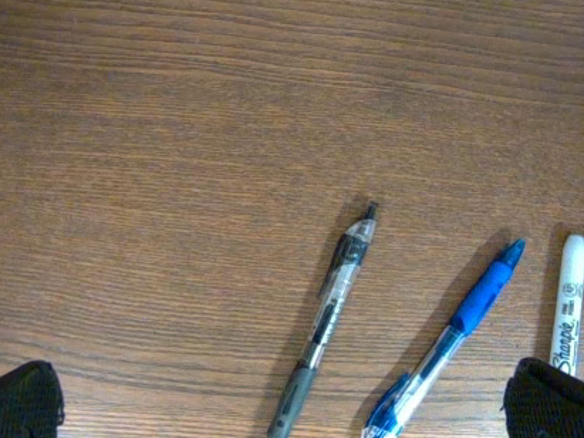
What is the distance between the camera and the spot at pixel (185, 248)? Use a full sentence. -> From the viewpoint of this photo, the spot at pixel (185, 248) is 23.6 cm away.
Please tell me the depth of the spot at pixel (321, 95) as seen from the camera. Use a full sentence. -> The depth of the spot at pixel (321, 95) is 24.2 cm.
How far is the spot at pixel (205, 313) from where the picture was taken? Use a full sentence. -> The spot at pixel (205, 313) is at a depth of 23.5 cm.
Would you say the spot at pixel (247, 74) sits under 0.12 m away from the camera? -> no
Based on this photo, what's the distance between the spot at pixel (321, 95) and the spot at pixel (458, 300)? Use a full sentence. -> From the spot at pixel (321, 95) to the spot at pixel (458, 300) it is 12.8 cm.
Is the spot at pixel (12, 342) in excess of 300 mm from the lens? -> no
